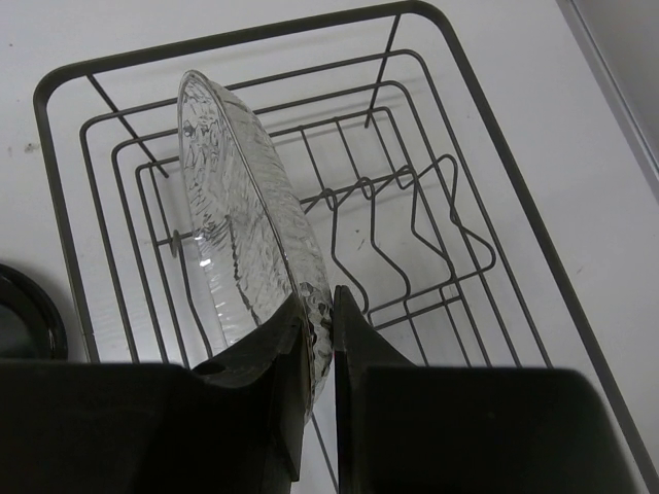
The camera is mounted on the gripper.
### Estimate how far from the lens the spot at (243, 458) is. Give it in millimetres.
61 millimeters

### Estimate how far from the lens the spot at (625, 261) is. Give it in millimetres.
366 millimeters

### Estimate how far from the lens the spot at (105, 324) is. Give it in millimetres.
292 millimeters

